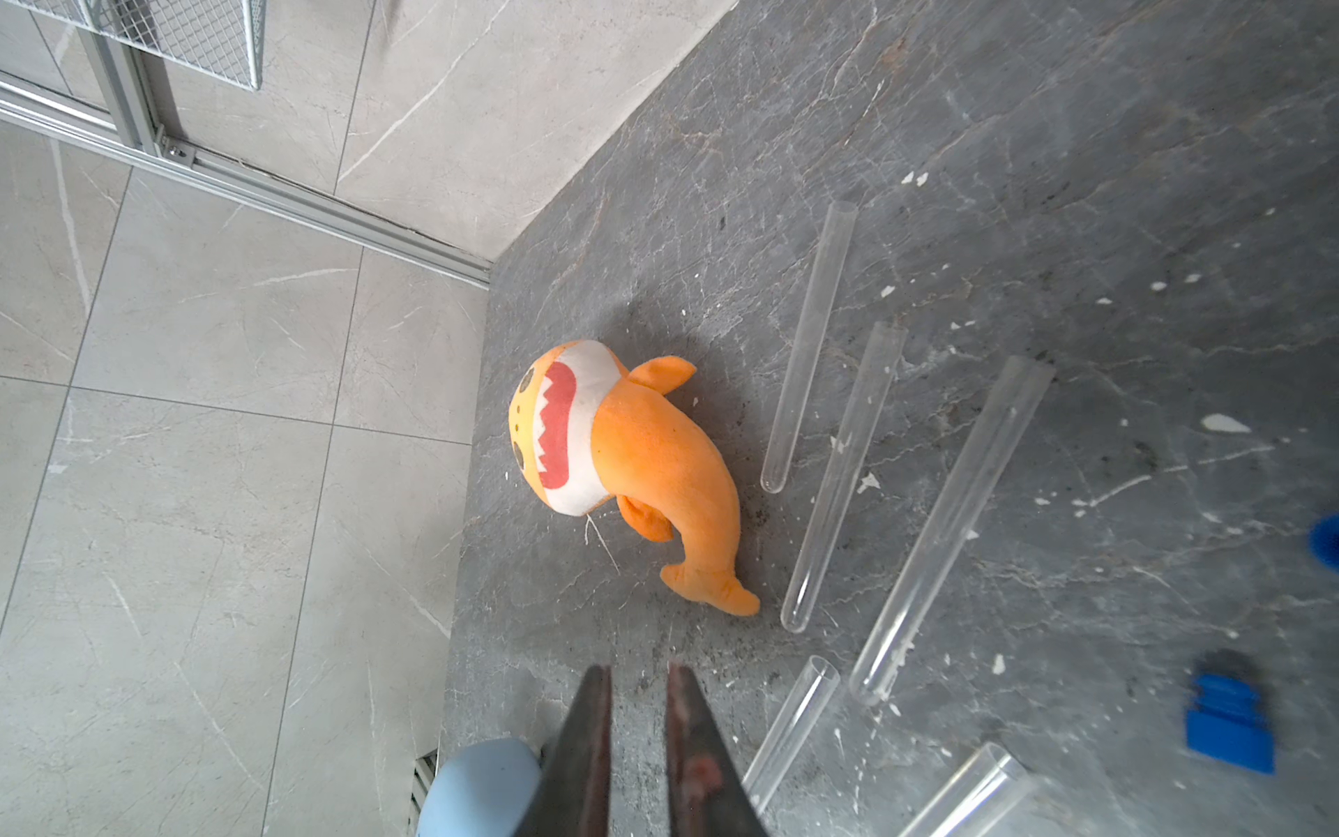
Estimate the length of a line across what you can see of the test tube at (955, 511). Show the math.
Physical size ≈ 15.4 cm
Endpoints: (858, 700), (1032, 362)
Size in pixels = √((1032 - 858)² + (700 - 362)²) = 380 px
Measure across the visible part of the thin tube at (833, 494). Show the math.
Physical size ≈ 15.4 cm
Endpoints: (788, 629), (891, 326)
Size in pixels = √((891 - 788)² + (629 - 326)²) = 320 px
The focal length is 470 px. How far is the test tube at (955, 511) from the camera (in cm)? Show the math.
Distance from the camera = focal length · physical size / size in pixels = 470 · 15.4 / 380 = 19.0 cm
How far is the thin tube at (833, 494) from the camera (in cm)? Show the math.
Distance from the camera = focal length · physical size / size in pixels = 470 · 15.4 / 320 = 22.6 cm
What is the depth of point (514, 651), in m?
0.499
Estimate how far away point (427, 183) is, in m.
0.626
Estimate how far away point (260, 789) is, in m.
0.564
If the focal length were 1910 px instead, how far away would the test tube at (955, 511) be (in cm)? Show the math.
Distance from the camera = focal length · physical size / size in pixels = 1910 · 15.4 / 380 = 77.4 cm
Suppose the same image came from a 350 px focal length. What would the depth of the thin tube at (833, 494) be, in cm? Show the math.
Distance from the camera = focal length · physical size / size in pixels = 350 · 15.4 / 320 = 16.8 cm
